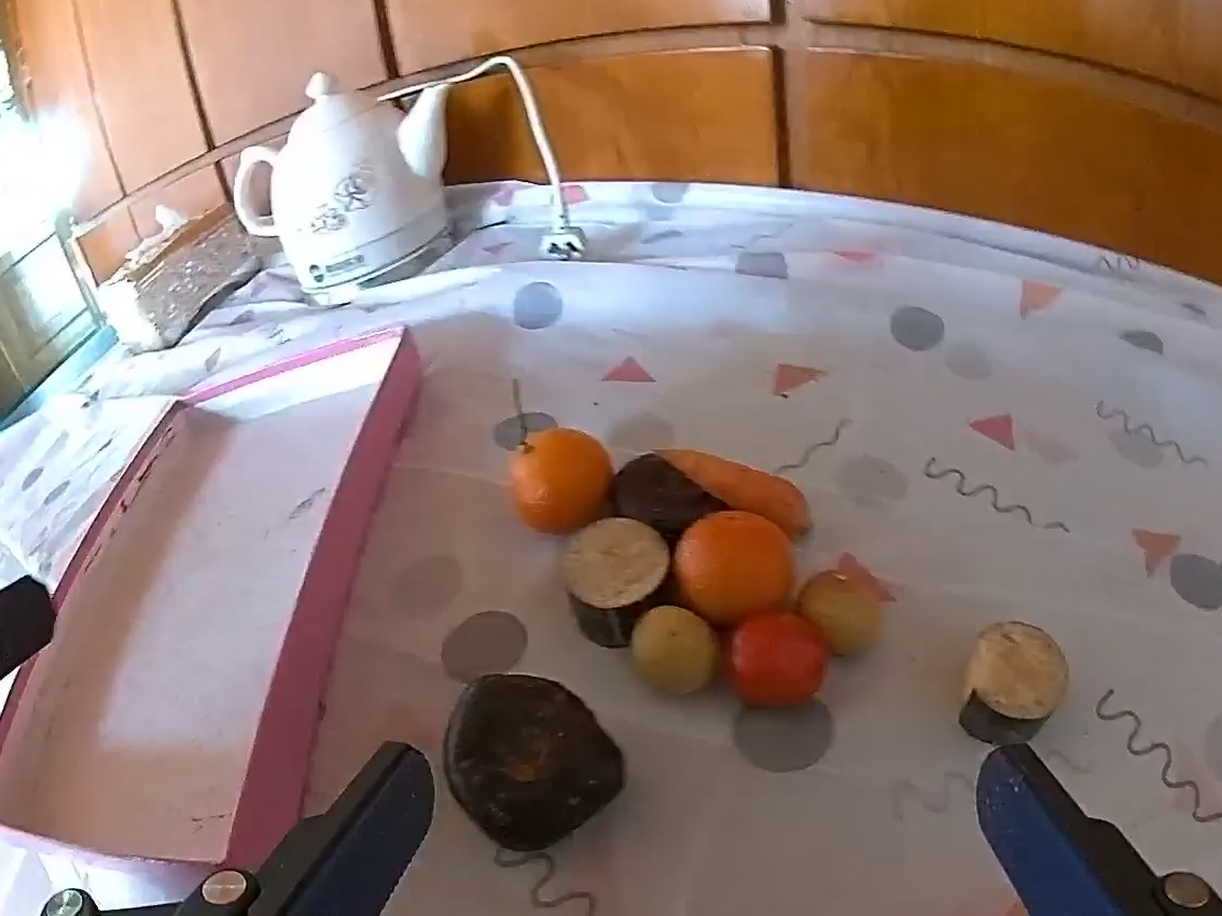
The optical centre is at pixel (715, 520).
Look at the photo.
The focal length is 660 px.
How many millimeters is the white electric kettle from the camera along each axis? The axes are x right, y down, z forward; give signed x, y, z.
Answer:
(-268, -282, 402)
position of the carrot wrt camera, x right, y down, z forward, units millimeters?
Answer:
(12, -22, 231)
